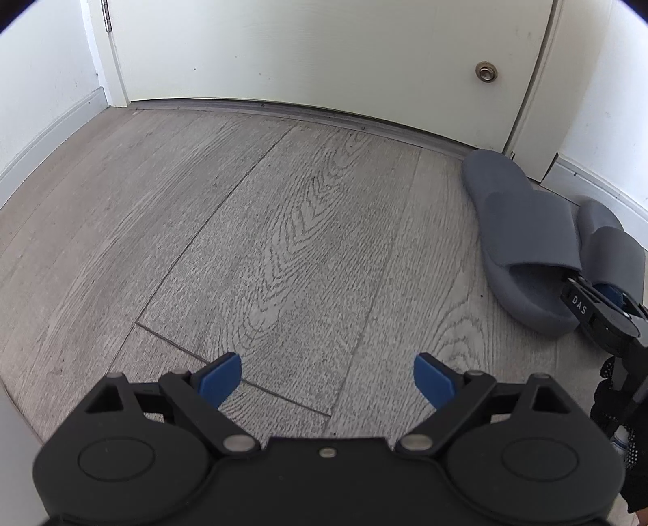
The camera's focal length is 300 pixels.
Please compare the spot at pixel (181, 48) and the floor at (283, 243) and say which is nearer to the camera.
Should be the floor at (283, 243).
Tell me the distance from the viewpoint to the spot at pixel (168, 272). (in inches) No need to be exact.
Roughly 11 in from the viewpoint.
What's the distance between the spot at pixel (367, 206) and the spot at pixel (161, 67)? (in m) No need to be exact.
0.53 m
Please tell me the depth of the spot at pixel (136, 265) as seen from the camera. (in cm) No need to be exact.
Roughly 28 cm.
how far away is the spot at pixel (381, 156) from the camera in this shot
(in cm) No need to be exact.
It's roughly 40 cm from the lens.
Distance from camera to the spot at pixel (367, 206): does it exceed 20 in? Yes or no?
no
